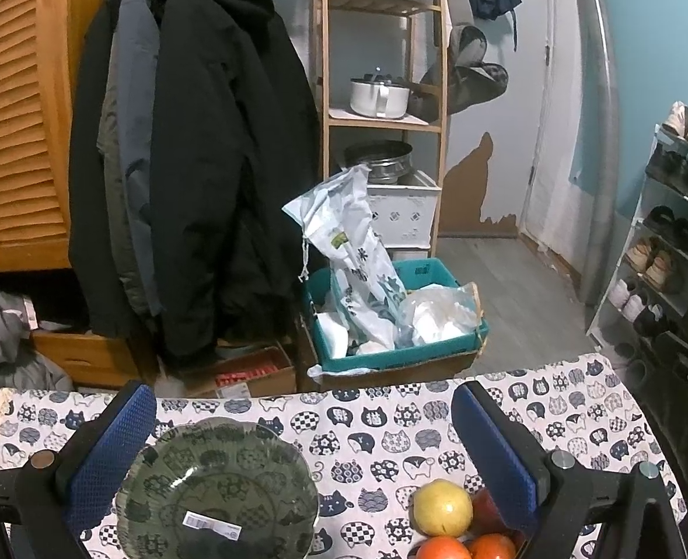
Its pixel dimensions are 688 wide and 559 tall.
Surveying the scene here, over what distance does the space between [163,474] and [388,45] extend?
3.885 feet

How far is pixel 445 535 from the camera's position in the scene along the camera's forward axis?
0.322m

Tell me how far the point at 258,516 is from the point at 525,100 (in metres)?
2.011

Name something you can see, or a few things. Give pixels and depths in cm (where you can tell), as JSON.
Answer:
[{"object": "wooden shelf", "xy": [381, 124], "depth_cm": 77.8}, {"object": "green glass bowl", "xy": [217, 510]}, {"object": "yellow fruit", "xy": [443, 507], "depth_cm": 33.7}, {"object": "cat-print tablecloth", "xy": [363, 440], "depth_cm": 46.1}]

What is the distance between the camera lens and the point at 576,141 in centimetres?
147.0

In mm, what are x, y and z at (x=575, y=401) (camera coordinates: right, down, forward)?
(429, 217, 526)

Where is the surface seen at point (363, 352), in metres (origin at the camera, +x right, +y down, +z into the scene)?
(0.041, 0.145, 0.701)

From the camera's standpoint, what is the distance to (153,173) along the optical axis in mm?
498

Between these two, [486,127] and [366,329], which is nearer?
[366,329]

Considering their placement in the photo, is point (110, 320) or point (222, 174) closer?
point (222, 174)

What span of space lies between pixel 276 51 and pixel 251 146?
0.343 m

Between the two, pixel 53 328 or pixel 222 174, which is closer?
pixel 222 174

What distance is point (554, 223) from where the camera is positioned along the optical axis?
1.729 m

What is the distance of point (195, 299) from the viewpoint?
60.8 centimetres

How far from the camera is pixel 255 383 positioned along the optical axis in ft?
2.630

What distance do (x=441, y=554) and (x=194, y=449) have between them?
34.7cm

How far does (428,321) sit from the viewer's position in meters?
0.713

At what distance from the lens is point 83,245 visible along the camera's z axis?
1.788ft
